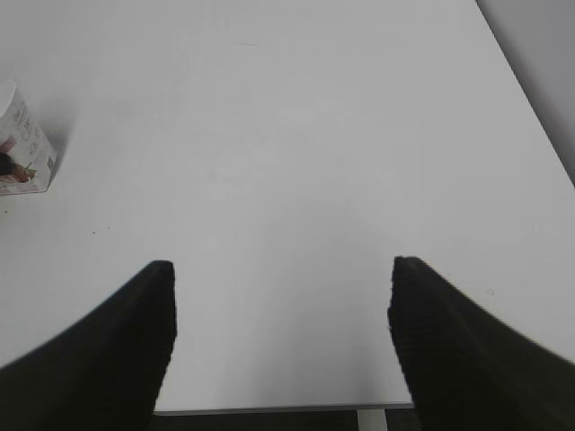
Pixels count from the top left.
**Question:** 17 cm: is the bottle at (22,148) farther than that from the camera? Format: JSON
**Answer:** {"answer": true}

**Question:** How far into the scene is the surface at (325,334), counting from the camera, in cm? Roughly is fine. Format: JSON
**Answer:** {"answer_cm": 35}

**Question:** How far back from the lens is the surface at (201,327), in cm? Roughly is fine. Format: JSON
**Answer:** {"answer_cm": 35}

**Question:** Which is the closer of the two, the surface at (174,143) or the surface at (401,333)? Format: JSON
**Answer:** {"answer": "surface at (401,333)"}

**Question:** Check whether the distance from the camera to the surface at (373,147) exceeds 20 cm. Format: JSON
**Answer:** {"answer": true}

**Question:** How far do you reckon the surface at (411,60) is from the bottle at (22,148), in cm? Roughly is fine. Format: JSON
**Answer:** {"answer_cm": 44}

